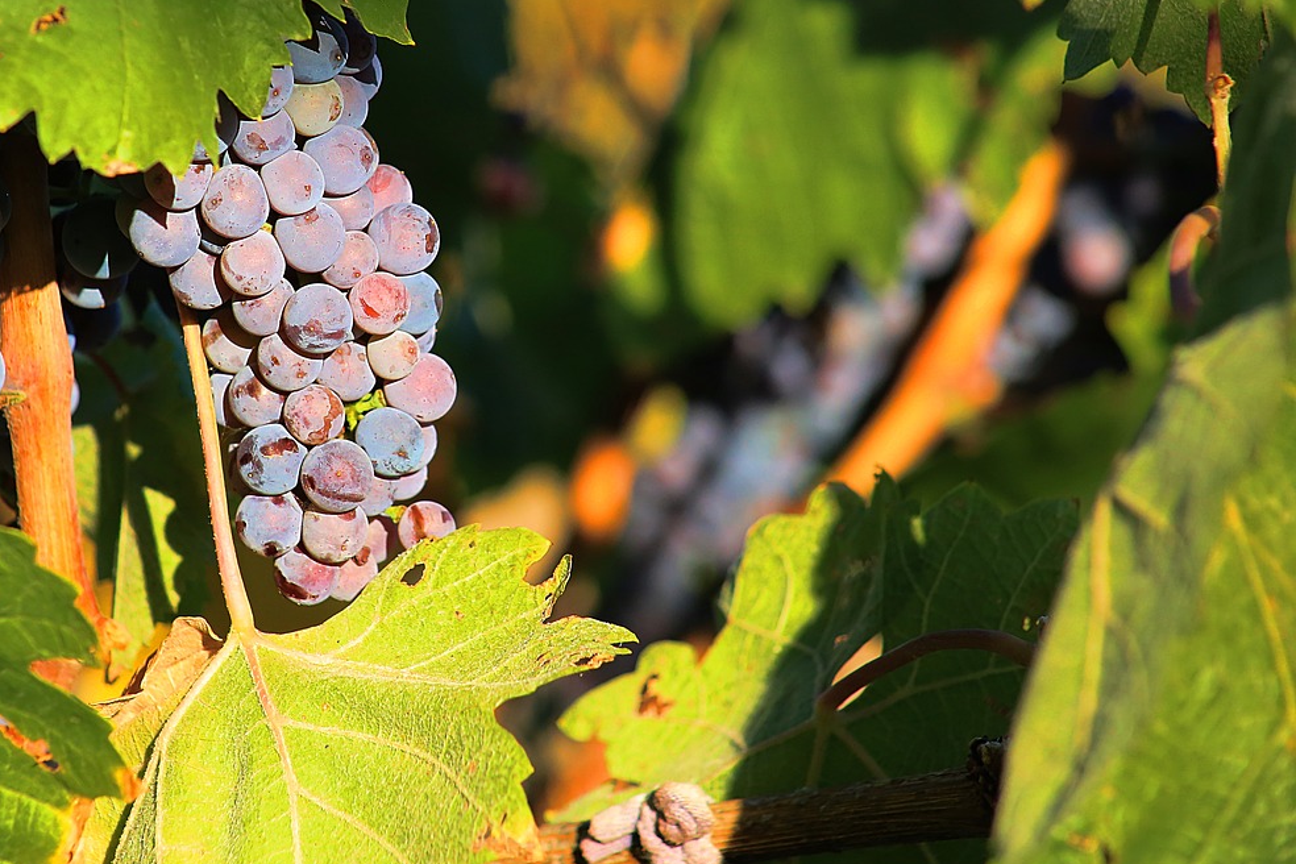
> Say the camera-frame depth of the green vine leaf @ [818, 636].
50.3 cm
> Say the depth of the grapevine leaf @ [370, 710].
43.4 cm
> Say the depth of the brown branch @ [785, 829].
44.9 cm
